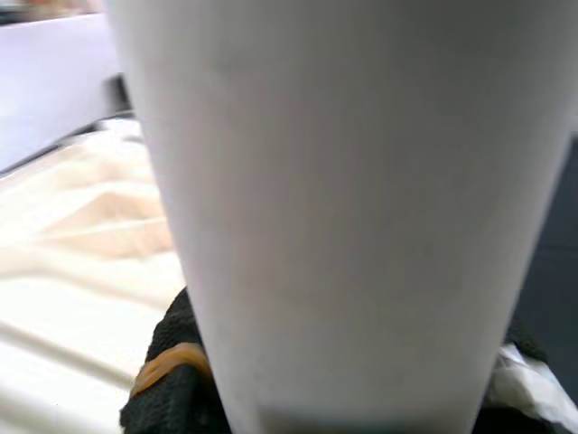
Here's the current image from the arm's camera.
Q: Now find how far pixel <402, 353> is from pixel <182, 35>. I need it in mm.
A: roughly 57 mm
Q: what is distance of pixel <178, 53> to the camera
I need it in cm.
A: roughly 4.6 cm
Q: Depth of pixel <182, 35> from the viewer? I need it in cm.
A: roughly 4.5 cm
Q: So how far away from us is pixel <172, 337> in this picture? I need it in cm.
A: roughly 6.7 cm
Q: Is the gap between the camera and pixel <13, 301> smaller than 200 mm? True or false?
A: false
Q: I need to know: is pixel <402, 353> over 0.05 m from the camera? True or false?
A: true
